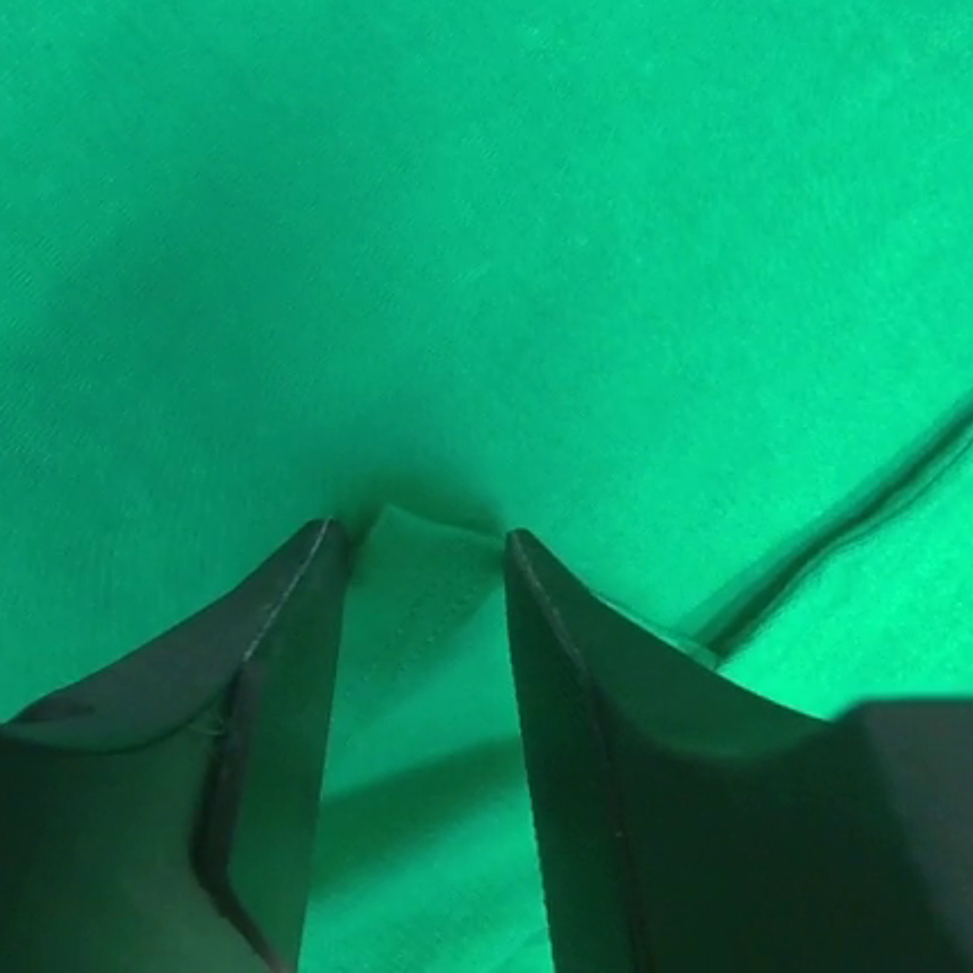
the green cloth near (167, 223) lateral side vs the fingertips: Left
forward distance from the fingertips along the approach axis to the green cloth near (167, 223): 2.2 centimetres
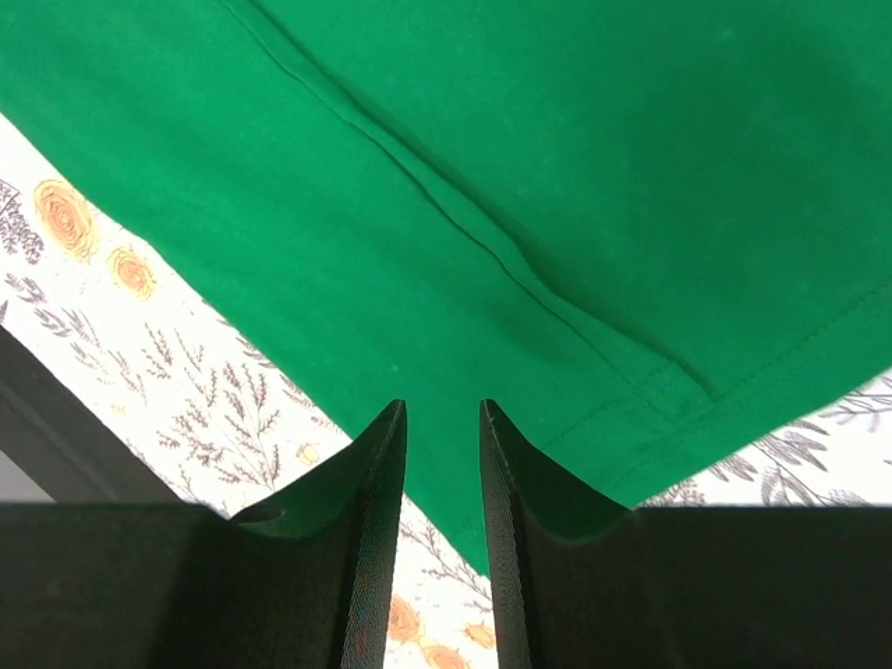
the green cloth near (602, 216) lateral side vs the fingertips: Right
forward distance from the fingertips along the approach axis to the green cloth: 5.4 centimetres
